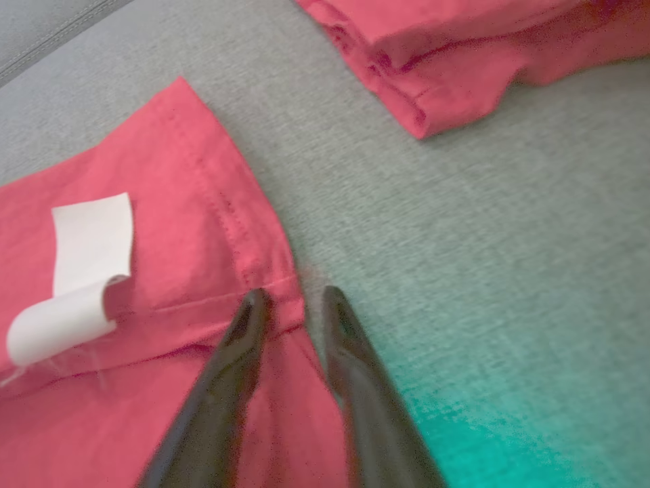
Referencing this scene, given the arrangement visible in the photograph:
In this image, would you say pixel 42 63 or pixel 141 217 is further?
pixel 42 63

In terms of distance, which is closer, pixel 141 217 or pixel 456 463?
pixel 456 463

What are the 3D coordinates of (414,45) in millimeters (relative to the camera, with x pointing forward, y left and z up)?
(105, -26, 58)

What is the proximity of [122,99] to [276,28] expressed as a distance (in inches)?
3.16

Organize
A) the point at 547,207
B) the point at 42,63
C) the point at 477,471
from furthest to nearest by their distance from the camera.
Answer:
the point at 42,63, the point at 547,207, the point at 477,471

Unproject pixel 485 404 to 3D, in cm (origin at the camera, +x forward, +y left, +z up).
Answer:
(8.2, -3.9, -3.9)

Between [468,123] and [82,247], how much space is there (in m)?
0.132

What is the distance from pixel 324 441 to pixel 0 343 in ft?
0.345

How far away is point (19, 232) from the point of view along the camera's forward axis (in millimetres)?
114

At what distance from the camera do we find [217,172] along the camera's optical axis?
0.110 m

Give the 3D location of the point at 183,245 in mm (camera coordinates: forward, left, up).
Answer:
(100, 44, 0)

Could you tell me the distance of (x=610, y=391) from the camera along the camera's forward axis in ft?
0.263

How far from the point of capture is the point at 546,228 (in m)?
0.098

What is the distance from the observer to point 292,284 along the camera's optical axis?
0.322ft

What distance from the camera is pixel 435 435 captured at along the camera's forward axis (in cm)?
8.1

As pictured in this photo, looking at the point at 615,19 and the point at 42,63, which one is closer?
the point at 615,19

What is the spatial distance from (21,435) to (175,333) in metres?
0.060

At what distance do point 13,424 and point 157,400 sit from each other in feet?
0.167

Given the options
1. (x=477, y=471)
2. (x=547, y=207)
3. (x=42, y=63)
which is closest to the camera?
(x=477, y=471)

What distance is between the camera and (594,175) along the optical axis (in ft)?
0.335

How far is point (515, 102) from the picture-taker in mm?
116

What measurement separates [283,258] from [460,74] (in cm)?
7.8

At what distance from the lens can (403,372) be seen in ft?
0.286
